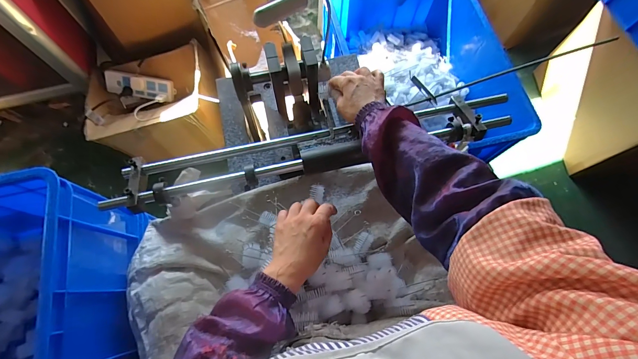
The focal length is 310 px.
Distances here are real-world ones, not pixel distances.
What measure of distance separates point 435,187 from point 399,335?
199 mm

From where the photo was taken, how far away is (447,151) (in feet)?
1.22

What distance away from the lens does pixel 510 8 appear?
124.5cm

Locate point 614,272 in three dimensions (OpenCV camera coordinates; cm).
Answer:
(20.1, 6.3, 21.1)

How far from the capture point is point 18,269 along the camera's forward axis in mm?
637

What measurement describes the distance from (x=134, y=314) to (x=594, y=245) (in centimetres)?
63.2

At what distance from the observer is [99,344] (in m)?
0.55

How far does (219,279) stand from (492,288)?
0.41 m

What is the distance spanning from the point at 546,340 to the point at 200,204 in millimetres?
508

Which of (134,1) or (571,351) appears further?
(134,1)

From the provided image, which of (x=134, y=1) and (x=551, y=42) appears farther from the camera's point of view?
(x=551, y=42)

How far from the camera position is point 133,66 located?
1140mm

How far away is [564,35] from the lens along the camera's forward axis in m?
1.14

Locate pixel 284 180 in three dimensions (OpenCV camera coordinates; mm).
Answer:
(-65, 2, 577)

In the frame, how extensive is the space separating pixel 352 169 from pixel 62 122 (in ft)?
4.74

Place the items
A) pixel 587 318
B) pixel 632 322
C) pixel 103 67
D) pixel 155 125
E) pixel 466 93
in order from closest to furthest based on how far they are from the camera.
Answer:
pixel 632 322 < pixel 587 318 < pixel 466 93 < pixel 155 125 < pixel 103 67

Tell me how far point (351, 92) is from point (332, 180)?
0.17 m

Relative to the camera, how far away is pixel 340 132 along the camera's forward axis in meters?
0.52

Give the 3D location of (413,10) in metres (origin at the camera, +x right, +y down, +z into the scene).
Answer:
(0.315, -0.563, 1.033)

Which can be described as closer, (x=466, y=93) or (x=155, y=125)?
(x=466, y=93)

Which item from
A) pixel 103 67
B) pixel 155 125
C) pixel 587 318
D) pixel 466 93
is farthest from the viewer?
pixel 103 67

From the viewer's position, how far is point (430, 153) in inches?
14.79

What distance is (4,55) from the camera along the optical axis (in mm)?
1067
